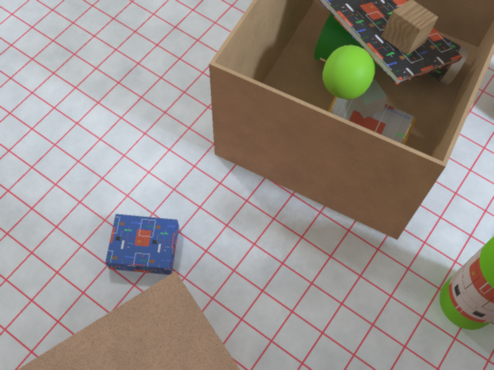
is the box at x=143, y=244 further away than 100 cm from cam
no
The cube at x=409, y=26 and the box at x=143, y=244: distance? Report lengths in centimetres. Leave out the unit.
46.0
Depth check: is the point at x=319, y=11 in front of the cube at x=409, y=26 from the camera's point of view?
no
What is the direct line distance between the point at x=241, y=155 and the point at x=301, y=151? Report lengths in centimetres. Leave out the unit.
12.2
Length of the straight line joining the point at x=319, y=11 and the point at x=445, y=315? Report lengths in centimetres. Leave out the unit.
55.7
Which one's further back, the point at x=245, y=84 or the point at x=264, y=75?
point at x=264, y=75
